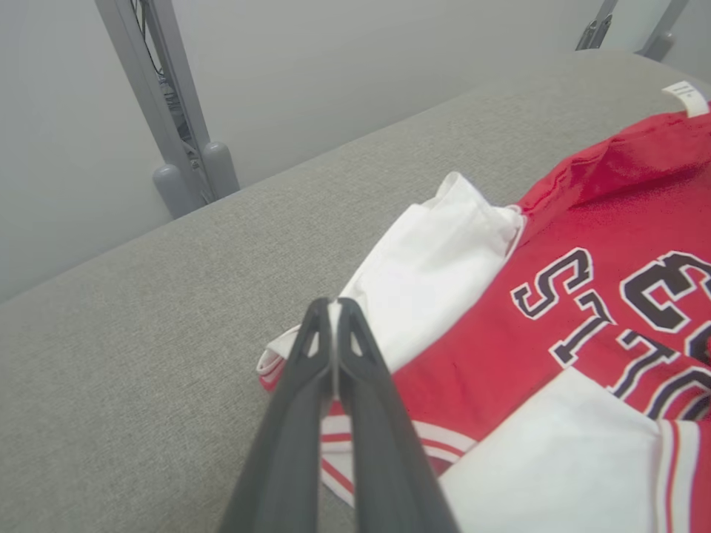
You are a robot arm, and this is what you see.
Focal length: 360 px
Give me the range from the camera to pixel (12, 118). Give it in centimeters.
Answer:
35.4 centimeters.
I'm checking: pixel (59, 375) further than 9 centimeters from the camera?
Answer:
Yes
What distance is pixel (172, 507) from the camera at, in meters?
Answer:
Pixel (172, 507) sits about 0.162 meters away.
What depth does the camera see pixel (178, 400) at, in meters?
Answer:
0.191 meters from the camera.
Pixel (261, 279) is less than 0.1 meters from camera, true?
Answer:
No
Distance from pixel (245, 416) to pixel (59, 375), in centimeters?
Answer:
11.1 centimeters
